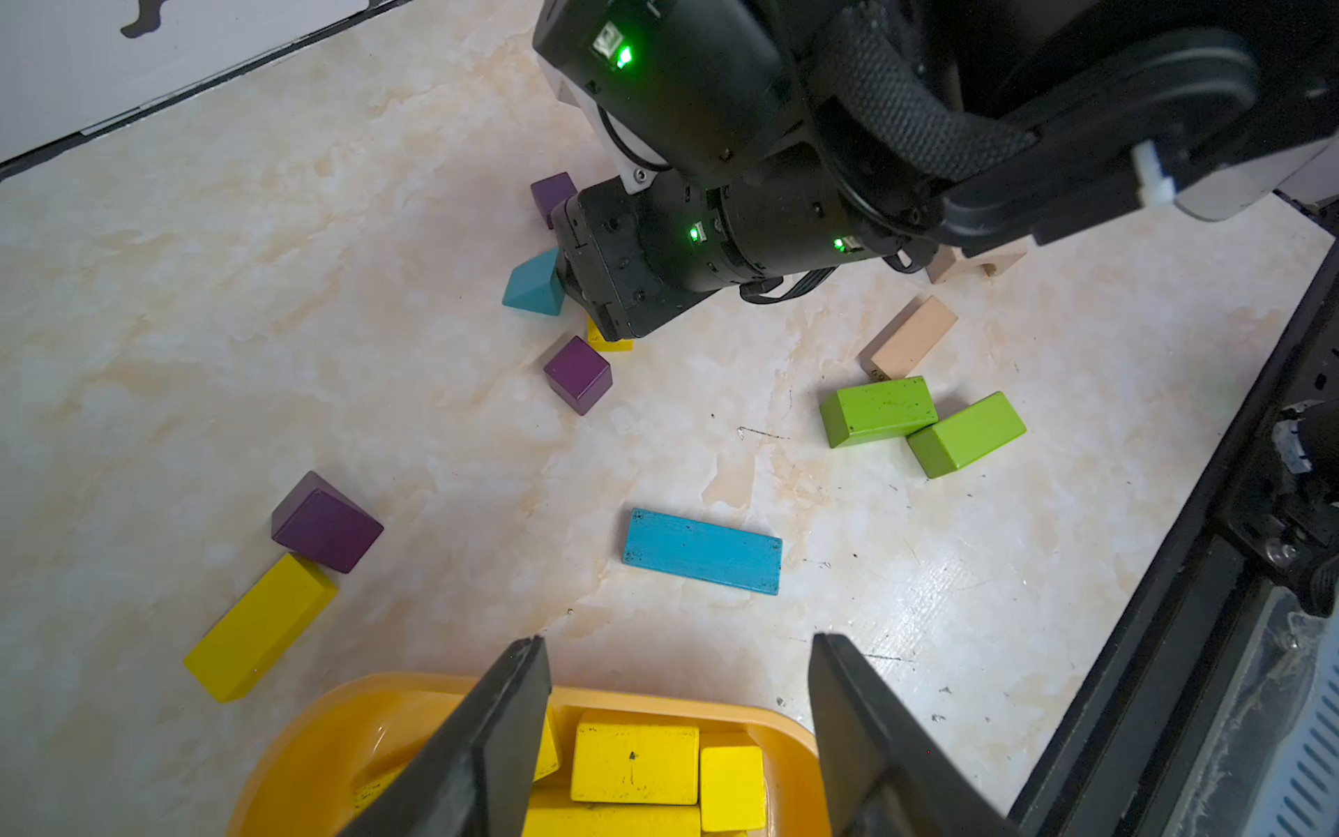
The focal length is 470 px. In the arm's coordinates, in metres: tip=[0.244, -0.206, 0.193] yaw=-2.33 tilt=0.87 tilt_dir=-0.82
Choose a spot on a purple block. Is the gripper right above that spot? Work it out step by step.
Purple block: at (323, 527)
Spot straight below the gripper: (654, 630)
Offset right in the picture ≈ -0.178 m
Offset up in the picture ≈ 0.049 m
Picture right, in the arm's axes = (cos(yaw), sin(yaw)) = (cos(-2.33), sin(-2.33)) = (-0.688, -0.725)
Picture up, in the arm's axes = (-sin(yaw), cos(yaw)) = (0.725, -0.688)
Move = offset right · picture right + offset up · picture up = -0.178 · (-0.688, -0.725) + 0.049 · (0.725, -0.688) = (0.158, 0.095) m
Goal = tip + move = (0.244, -0.206) + (0.158, 0.095) = (0.402, -0.111) m
Length of the move = √(0.158² + 0.095²) = 0.184 m
Lined up (within 0.02 m)? 0.184 ≥ 0.02, so no
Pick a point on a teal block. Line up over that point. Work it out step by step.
Teal block: at (532, 291)
Spot straight below the gripper: (654, 630)
Offset right in the picture ≈ -0.085 m
Offset up in the picture ≈ 0.195 m
Picture right, in the arm's axes = (cos(yaw), sin(yaw)) = (cos(-2.33), sin(-2.33)) = (-0.688, -0.725)
Picture up, in the arm's axes = (-sin(yaw), cos(yaw)) = (0.725, -0.688)
Move = offset right · picture right + offset up · picture up = -0.085 · (-0.688, -0.725) + 0.195 · (0.725, -0.688) = (0.200, -0.073) m
Goal = tip + move = (0.244, -0.206) + (0.200, -0.073) = (0.444, -0.279) m
Length of the move = √(0.200² + (-0.073)²) = 0.213 m
Lined up before the move (within 0.02 m)? 0.213 ≥ 0.02, so no
